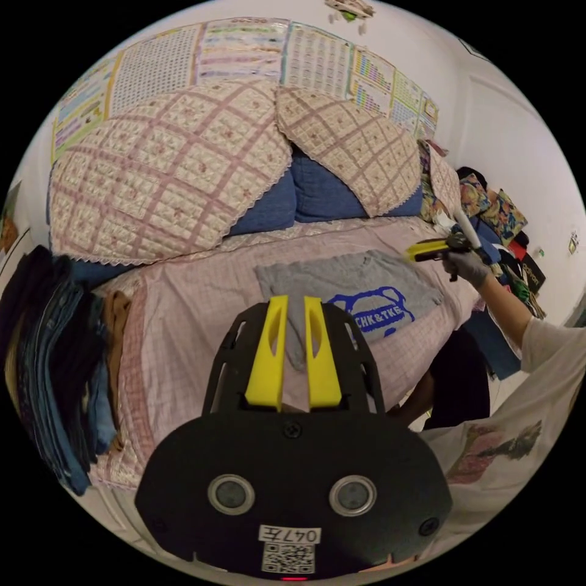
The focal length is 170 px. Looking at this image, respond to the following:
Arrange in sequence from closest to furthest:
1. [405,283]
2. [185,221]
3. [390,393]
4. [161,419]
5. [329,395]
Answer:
[329,395]
[161,419]
[390,393]
[185,221]
[405,283]

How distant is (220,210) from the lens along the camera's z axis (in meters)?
0.539

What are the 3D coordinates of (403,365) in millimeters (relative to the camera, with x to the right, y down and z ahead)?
(302, 188, 399)

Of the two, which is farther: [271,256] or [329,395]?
[271,256]

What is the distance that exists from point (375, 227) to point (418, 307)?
57.1cm

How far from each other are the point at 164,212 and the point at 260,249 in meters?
0.384

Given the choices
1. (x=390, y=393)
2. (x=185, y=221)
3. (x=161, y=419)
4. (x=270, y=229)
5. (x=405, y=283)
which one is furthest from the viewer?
(x=270, y=229)

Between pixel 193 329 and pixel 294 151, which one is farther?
pixel 294 151

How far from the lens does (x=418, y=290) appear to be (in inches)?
22.84

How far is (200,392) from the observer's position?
30.7 cm

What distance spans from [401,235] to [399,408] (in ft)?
3.250

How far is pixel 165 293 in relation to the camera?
45.1cm

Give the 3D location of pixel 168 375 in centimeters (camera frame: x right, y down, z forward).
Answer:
(-29.8, 18.3, 31.5)

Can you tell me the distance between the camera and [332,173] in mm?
678

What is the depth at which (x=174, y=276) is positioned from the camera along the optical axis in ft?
1.619

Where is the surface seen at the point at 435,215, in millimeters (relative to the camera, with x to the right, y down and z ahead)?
(1278, -746, 1128)

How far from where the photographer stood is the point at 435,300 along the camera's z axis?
0.559 meters

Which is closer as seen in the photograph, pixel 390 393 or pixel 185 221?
pixel 390 393

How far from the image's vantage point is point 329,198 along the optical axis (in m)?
0.755

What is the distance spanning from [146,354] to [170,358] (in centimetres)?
8.0

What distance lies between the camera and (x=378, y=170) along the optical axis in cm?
74.6

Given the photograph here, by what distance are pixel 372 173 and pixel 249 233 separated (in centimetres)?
74.4

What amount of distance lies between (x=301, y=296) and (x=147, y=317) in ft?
1.542
